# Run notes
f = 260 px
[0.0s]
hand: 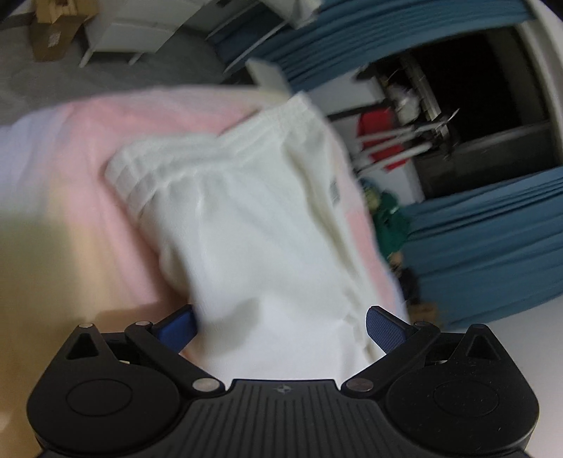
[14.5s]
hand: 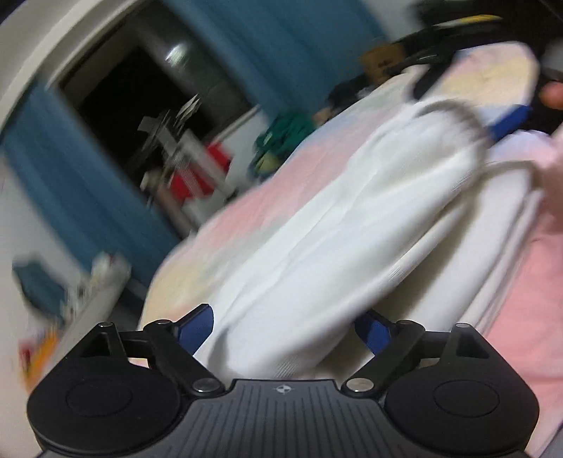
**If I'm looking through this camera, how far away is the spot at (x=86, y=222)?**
1.71 m

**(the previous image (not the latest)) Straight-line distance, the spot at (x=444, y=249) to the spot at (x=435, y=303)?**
0.55 m

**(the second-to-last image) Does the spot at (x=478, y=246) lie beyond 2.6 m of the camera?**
No

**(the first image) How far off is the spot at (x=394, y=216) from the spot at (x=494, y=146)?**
1.20 m

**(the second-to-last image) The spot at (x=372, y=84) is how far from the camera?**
1.49 m

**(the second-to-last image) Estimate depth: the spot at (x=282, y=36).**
1.38 m

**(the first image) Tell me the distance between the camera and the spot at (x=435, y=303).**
2.02 m

